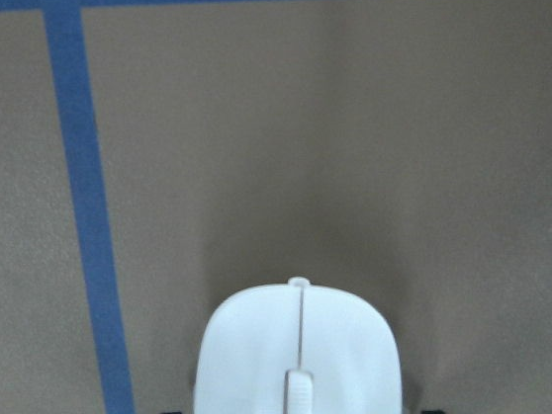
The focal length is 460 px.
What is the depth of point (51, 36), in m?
0.125
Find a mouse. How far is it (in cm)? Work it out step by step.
Location: (297, 347)
Edges: (201, 345), (396, 345)
Apparent size = 396 - 201 = 195 px
Real size ≈ 5.4 cm
Depth = focal length · real size / apparent size = 460 · 5.4 / 195 = 12.7 cm
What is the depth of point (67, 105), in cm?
13.1
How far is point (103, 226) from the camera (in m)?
0.141
